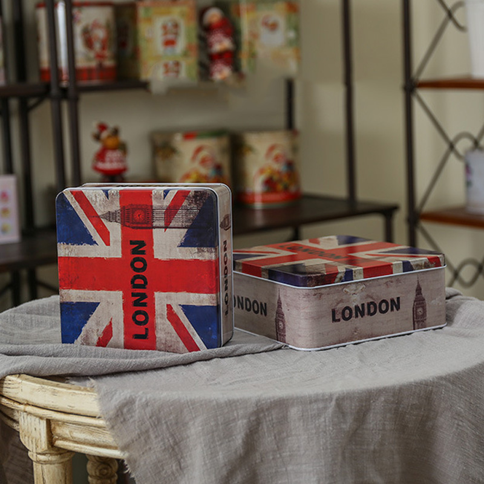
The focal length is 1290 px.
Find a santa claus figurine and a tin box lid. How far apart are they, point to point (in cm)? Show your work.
Santa claus figurine: at (218, 43), depth ≈ 279.1 cm
Tin box lid: at (331, 261), depth ≈ 153.6 cm
Difference across the image ≈ 47.9 cm
Depth difference = 279.1 − 153.6 = 125.5 cm
Distance = √(difference across the image² + depth difference²) = √(47.9² + 125.5²) = 134.3 cm
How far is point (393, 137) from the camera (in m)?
3.343
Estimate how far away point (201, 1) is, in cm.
287.3
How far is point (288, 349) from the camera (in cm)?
147.4
